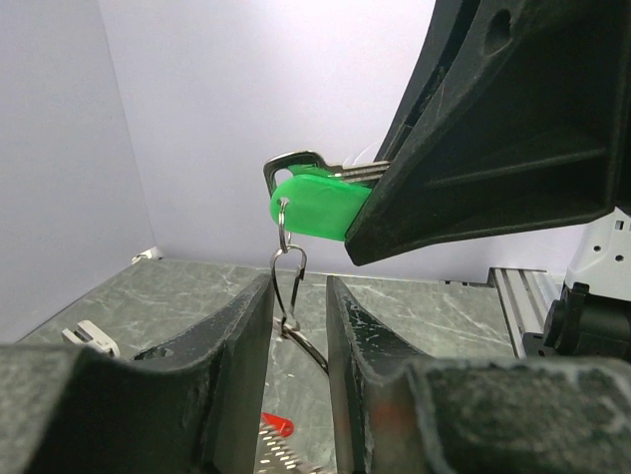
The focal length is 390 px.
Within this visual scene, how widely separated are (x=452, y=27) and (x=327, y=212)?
6.2 cm

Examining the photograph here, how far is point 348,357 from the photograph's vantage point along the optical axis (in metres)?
0.077

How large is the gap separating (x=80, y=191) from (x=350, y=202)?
719 mm

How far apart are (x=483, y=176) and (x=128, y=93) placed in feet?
2.638

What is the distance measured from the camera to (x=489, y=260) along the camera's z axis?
703mm

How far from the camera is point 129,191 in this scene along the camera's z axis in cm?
80.5

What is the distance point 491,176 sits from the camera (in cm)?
11.1

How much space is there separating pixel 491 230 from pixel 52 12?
2.522ft

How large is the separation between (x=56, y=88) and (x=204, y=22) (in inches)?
10.50

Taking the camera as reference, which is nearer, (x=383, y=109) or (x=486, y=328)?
(x=486, y=328)

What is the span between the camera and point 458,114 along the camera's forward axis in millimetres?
98

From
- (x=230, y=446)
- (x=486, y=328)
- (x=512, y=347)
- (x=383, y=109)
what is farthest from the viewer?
(x=383, y=109)

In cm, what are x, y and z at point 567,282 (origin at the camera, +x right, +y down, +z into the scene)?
(25.1, 4.6, 38.5)

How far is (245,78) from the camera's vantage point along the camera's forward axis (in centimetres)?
68.2

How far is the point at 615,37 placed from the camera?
0.083 meters

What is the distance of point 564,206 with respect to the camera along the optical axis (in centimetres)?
11.6

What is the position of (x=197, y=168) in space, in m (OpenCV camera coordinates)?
(-0.234, -0.137, 0.778)

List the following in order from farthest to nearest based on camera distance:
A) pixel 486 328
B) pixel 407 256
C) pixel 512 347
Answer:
pixel 407 256 → pixel 486 328 → pixel 512 347

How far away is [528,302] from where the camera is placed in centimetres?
60.5

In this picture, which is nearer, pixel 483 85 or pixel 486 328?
pixel 483 85

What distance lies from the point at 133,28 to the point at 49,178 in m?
0.305

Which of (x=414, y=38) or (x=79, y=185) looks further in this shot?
(x=79, y=185)

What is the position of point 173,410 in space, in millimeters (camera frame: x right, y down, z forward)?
(-19, 23, 51)
